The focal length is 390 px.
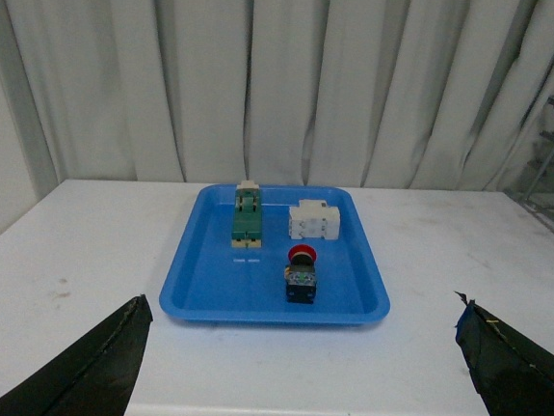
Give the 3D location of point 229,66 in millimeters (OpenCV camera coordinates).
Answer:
(-76, -227, 620)

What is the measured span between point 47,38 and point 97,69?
0.08 m

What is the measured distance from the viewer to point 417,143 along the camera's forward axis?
710mm

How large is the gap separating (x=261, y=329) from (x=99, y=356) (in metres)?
0.38

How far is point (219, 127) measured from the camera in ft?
2.25

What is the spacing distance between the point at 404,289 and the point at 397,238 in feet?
0.41

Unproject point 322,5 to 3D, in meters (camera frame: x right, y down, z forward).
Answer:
(0.067, -0.301, 0.580)

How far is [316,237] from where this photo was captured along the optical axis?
59.4cm

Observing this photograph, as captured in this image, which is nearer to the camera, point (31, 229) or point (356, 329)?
point (356, 329)

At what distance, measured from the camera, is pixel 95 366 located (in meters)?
0.07

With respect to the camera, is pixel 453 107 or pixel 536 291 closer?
pixel 536 291

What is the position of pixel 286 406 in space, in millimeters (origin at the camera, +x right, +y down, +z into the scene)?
(9, 185, 352)

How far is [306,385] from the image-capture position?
0.37 meters

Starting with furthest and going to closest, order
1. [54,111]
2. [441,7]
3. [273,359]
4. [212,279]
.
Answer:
[54,111] → [441,7] → [212,279] → [273,359]

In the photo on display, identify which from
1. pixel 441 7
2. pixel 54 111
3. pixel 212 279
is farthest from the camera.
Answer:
pixel 54 111

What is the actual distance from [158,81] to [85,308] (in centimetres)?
37.3

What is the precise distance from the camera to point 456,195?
2.466ft

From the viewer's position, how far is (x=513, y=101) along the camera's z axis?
0.66 metres

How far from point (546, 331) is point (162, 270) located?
0.48 metres

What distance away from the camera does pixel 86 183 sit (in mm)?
748

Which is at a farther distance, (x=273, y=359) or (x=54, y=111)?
(x=54, y=111)

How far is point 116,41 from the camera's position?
592 millimetres

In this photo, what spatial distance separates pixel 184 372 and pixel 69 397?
1.143 ft
